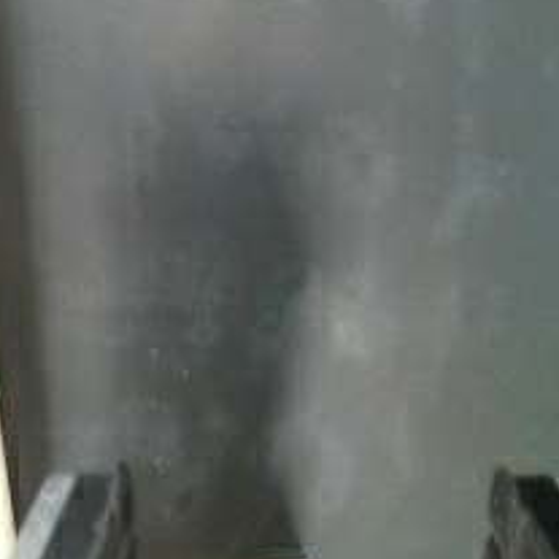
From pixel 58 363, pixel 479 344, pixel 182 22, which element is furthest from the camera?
pixel 479 344

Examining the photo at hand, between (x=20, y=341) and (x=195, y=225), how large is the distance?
59mm

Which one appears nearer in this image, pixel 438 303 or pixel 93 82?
pixel 93 82

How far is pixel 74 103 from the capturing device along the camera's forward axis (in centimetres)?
11.7

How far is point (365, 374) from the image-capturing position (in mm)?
161

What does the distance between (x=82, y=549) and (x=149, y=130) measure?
72 mm

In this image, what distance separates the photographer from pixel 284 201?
135 mm

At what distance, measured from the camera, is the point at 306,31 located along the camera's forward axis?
12.1 centimetres

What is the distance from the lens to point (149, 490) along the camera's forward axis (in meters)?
0.161

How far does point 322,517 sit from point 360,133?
95mm

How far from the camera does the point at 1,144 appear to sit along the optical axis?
0.383 ft

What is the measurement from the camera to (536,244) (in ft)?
0.511

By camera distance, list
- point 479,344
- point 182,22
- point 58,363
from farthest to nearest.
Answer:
point 479,344
point 58,363
point 182,22

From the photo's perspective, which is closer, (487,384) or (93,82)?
(93,82)

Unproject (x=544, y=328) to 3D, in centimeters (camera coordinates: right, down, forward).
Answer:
(10.5, 1.1, 16.8)

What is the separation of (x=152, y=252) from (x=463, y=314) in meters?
0.112

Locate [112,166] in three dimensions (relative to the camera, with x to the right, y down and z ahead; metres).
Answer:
(-0.048, -0.018, 0.123)

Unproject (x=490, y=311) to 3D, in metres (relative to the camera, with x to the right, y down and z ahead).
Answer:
(0.080, 0.007, 0.161)

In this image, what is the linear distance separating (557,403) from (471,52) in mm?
106

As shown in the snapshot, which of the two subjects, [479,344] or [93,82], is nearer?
[93,82]

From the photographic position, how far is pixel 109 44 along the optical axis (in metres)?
0.114

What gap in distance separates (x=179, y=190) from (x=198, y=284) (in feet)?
0.064

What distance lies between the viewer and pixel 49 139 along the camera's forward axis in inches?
4.67
